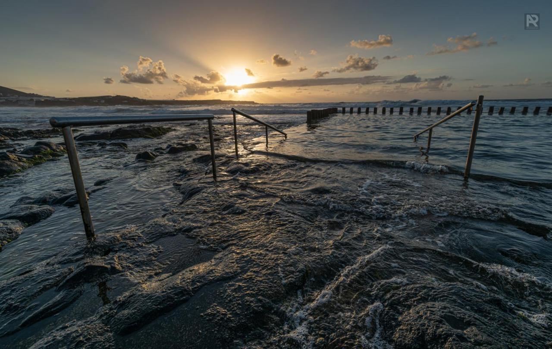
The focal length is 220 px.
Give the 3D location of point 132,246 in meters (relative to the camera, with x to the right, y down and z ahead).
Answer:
(-1.61, 0.81, 2.50)

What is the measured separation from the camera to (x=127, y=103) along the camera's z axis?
7888 cm

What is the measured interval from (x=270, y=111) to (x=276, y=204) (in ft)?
109

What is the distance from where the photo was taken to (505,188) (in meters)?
4.53

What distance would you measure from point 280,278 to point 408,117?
26916 mm

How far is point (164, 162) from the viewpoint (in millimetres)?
6754

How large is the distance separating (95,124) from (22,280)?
1552 mm

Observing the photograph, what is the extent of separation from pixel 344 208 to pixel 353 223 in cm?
46

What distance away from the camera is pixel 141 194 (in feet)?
13.5

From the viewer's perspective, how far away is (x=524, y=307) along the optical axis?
178 centimetres

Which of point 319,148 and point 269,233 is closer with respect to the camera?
point 269,233

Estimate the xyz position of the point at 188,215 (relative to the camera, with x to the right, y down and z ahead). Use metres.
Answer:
(-1.27, 0.60, 3.25)

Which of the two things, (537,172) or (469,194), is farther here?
(537,172)

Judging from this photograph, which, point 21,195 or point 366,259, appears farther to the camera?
point 21,195

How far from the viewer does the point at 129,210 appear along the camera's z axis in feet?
11.4

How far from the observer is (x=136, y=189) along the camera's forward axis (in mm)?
4391

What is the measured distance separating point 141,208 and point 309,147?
650cm

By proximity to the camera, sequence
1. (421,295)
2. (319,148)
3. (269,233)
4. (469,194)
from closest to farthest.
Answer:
(421,295) < (269,233) < (469,194) < (319,148)

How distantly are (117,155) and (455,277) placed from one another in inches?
377

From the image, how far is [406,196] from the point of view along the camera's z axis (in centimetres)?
400

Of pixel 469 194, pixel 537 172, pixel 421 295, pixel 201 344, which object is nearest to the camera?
pixel 201 344

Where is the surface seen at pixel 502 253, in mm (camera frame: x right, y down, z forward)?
(2513, 882, 2471)

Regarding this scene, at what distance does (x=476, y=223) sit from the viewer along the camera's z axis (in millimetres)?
3150
